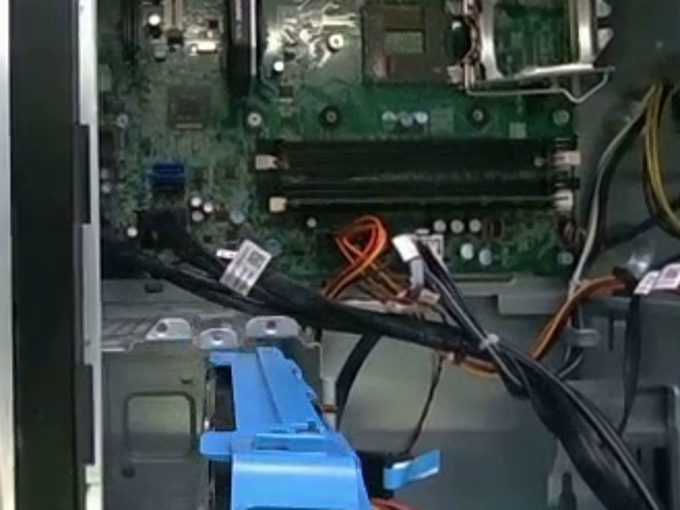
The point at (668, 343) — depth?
roughly 36.0 cm

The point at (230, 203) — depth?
roughly 40.8 cm

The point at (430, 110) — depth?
roughly 42.7 cm

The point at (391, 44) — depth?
roughly 42.3 cm

